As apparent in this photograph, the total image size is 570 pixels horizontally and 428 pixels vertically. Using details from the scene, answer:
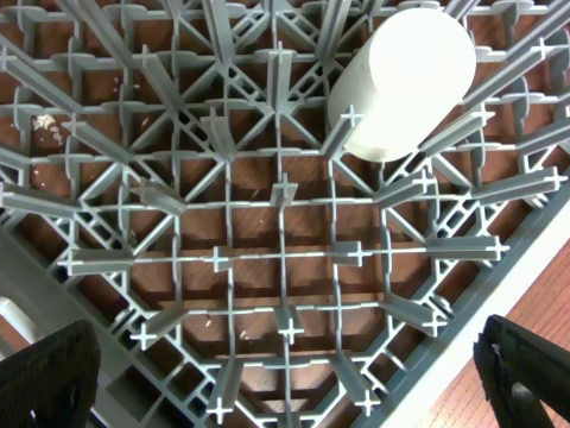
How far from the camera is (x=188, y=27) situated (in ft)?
0.947

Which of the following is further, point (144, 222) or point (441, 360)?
point (144, 222)

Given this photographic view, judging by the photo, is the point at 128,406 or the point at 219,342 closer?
the point at 128,406

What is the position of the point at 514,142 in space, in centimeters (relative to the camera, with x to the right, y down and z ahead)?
(17.9, -5.6, 29.9)

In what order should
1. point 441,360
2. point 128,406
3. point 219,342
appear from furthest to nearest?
1. point 219,342
2. point 441,360
3. point 128,406

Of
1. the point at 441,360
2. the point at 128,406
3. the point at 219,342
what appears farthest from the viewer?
the point at 219,342

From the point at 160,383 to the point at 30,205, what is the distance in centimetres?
14.3

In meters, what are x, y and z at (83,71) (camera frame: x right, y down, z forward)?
(-0.156, -0.110, 0.294)

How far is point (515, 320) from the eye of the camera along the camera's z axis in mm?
297

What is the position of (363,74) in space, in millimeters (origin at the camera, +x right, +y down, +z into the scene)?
(42, -75, 207)

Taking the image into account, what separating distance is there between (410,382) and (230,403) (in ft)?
0.444

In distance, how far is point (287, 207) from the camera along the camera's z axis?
0.293m

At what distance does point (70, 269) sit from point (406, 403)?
225mm

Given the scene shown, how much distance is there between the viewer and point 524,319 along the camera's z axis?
0.297 metres

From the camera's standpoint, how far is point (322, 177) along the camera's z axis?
294 millimetres

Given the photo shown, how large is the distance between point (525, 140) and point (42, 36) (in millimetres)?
380

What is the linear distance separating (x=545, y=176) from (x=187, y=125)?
23.6 cm

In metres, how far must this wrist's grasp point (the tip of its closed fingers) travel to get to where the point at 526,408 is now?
0.055

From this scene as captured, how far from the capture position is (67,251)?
0.270m

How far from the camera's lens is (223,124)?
0.220 meters

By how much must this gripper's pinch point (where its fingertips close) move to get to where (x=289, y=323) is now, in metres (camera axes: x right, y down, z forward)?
(0.004, 0.035, 0.149)

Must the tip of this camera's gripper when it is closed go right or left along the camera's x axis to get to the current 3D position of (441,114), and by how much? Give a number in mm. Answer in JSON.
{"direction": "right", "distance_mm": 87}

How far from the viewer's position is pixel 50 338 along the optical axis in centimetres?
8.2

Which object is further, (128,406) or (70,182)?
(70,182)

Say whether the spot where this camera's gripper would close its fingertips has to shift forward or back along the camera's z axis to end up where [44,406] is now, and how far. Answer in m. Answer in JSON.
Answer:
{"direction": "back", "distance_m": 0.021}

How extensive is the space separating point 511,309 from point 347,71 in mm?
212

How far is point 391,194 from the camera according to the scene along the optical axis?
0.255 m
